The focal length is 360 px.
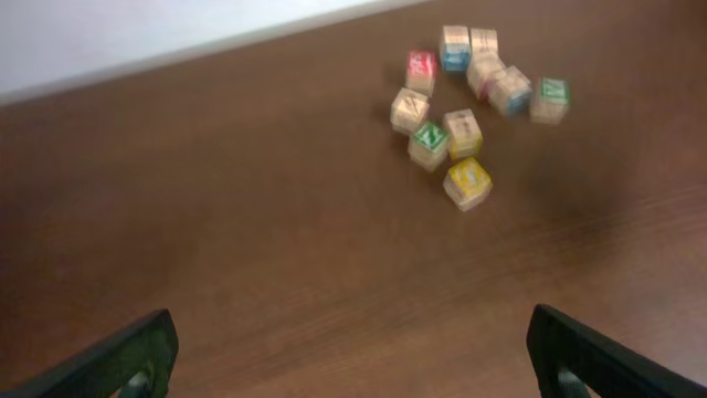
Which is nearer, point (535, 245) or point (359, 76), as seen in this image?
point (535, 245)

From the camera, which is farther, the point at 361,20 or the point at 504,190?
the point at 361,20

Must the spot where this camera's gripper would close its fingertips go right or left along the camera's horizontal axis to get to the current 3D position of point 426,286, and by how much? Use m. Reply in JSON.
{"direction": "right", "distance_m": 0.067}

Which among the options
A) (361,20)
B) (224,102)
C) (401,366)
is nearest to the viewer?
(401,366)

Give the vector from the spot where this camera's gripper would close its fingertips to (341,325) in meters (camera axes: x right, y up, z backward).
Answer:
(-0.010, -0.076, -0.219)

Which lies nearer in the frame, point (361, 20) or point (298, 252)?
point (298, 252)

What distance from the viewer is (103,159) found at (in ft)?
1.33

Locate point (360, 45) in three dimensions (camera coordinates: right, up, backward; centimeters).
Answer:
(0.8, 20.3, -47.3)

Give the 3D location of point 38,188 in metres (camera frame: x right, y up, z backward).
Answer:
(-0.349, 0.012, -0.391)

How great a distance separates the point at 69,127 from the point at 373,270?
1.326ft

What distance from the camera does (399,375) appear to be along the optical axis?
0.967 ft

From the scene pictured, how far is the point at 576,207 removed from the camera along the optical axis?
0.36 meters

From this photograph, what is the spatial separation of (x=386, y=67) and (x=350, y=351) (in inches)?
13.12

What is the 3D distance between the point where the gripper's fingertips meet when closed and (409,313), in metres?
0.24

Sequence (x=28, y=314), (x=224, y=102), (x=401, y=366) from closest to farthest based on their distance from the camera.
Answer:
1. (x=401, y=366)
2. (x=28, y=314)
3. (x=224, y=102)

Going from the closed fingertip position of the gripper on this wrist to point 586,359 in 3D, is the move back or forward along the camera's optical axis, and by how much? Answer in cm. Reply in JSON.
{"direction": "back", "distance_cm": 2.3}

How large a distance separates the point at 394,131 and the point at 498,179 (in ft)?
0.41

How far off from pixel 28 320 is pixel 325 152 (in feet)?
1.05

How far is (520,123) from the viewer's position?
0.41 meters

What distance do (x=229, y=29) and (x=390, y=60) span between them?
222mm

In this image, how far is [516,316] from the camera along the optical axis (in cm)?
31.2

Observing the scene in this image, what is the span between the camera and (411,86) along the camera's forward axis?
42.8 centimetres

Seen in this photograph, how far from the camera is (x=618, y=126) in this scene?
0.40 metres

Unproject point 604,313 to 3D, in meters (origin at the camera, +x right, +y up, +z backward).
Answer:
(0.219, -0.099, -0.311)

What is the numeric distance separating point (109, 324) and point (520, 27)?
23.05 inches

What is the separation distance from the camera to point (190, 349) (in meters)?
0.31

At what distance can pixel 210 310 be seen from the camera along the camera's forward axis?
0.32m
